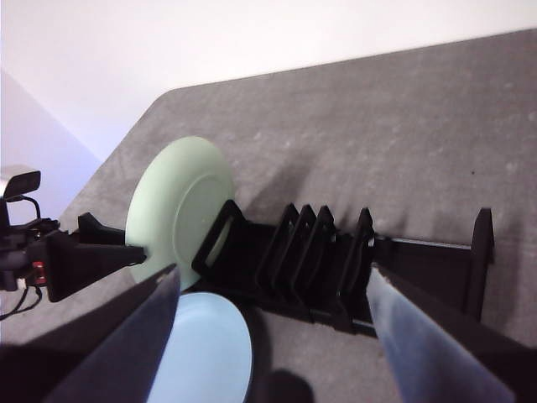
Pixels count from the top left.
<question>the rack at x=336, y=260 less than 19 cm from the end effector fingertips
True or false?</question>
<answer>False</answer>
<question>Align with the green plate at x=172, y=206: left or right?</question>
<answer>left</answer>
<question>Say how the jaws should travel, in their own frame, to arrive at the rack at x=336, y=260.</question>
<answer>7.4 cm to the right, then 15.9 cm down, then 28.0 cm forward</answer>
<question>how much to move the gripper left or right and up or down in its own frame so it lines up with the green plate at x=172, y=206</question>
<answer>11.3 cm to the left, then 8.6 cm down</answer>
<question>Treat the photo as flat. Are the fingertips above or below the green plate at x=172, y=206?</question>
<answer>Below</answer>
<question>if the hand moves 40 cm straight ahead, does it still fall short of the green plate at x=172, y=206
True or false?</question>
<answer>False</answer>
